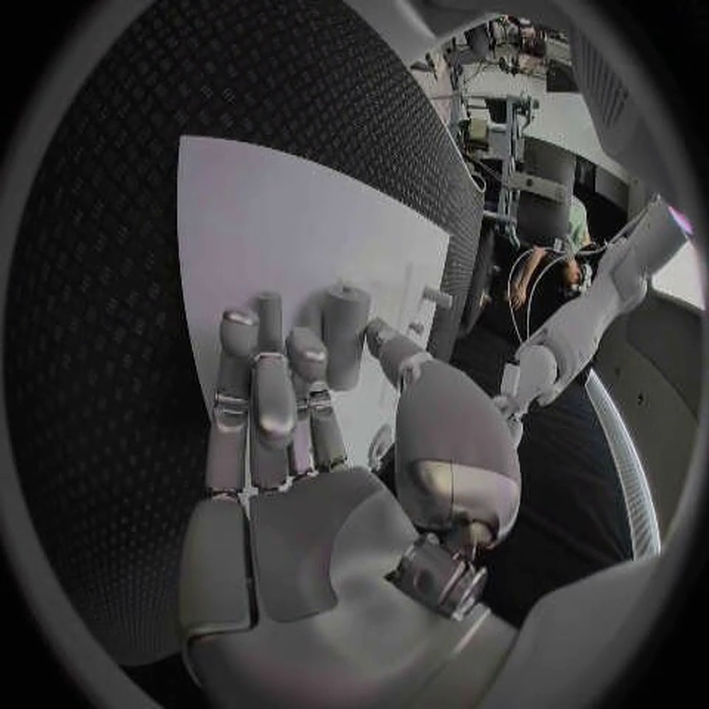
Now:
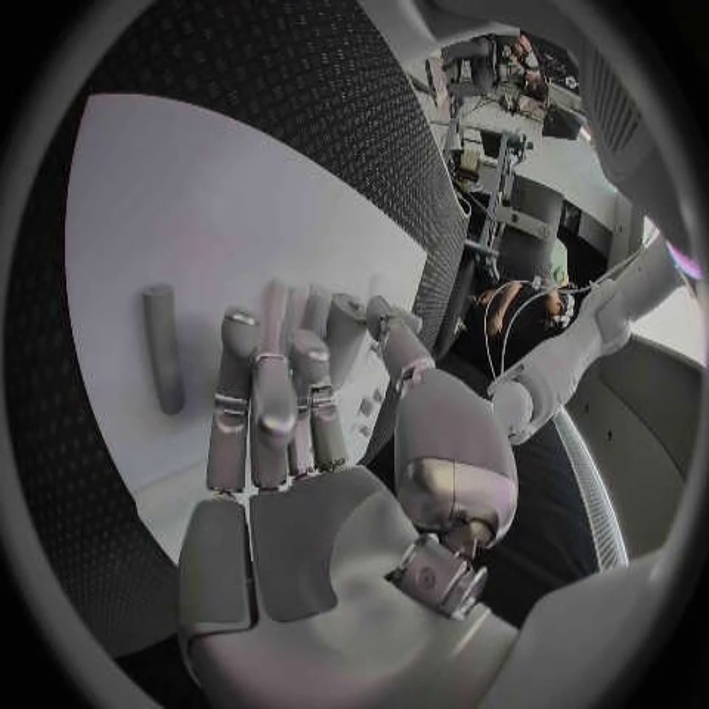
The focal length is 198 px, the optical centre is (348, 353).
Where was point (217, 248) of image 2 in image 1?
[289, 257]
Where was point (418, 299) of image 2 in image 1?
[445, 277]
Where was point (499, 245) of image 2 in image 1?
[517, 212]
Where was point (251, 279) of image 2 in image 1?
[315, 278]
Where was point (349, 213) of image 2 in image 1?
[381, 212]
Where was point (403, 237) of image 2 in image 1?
[426, 223]
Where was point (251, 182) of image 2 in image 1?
[309, 201]
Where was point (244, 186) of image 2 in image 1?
[304, 205]
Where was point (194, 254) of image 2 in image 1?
[271, 263]
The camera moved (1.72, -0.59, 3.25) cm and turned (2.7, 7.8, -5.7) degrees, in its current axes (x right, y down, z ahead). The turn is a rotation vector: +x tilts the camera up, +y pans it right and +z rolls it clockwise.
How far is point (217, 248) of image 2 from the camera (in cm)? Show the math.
Match in image 1: (289, 257)
Lens distortion: too large to triangulate
Depth ≈ 8.3 cm
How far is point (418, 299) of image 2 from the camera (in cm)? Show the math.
Match in image 1: (445, 277)
Lens distortion: too large to triangulate
Depth ≈ 35.4 cm
